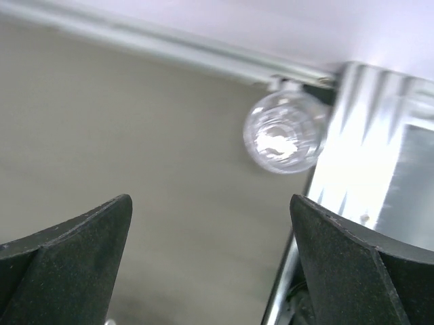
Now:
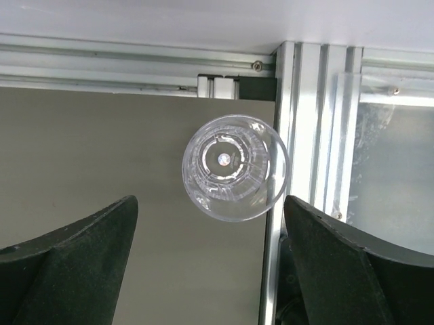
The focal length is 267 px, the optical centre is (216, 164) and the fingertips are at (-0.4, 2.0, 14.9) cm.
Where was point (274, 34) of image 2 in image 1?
[342, 54]
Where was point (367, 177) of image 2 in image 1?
[404, 191]
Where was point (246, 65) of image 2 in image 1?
[314, 78]
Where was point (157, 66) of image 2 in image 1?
[243, 63]
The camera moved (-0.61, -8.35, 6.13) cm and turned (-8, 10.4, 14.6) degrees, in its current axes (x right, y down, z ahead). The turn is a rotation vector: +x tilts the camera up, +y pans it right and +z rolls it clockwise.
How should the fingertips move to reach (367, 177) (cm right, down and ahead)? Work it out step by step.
Same point in image 1: (404, 191)
Lens distortion: small
Without the rotation = (404, 191) rotated by (8, -10.4, -14.6) degrees = (337, 115)
Parallax in y = 115 - 177 = -62 px
Pixels from centre = 115 - 164 = -49 px
Depth = (focal length × move down - pixels from centre × move ahead) / parallax = (267 × (-8.35) - (-49) × 6.13) / (-62) = (-2229.45 - (-300.37)) / (-62) = -1929.08 / (-62) = 31.1 cm
Right of the camera ≈ 17.8 cm
Down from the camera ≈ 1.5 cm
Offset = (right, down, depth) - fingertips = (17.8, 1.5, 31.1) - (-0.4, 2.0, 14.9) = (18.2, -0.5, 16.2) cm
Between the fingers? no
